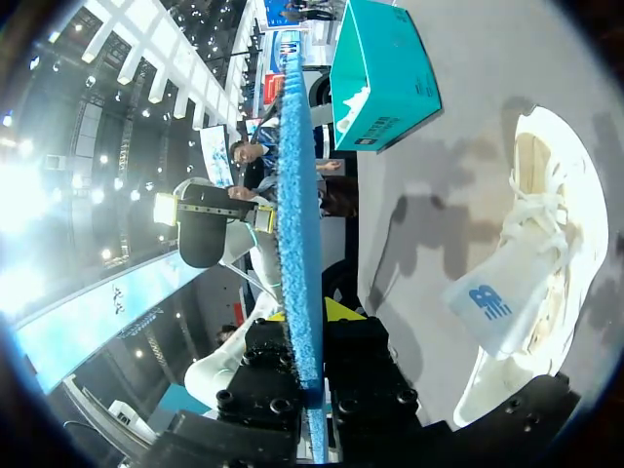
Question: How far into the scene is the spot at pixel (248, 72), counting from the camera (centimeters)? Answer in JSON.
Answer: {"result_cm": 596.3}

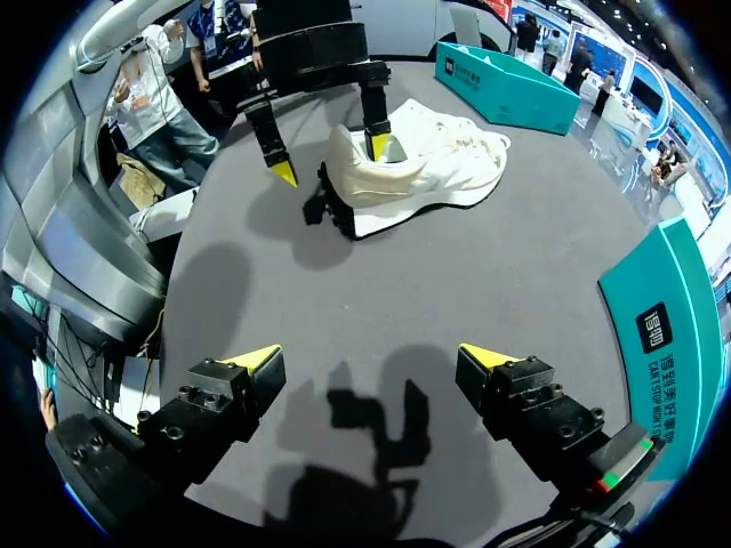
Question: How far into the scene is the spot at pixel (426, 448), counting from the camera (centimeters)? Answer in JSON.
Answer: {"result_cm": 16.7}

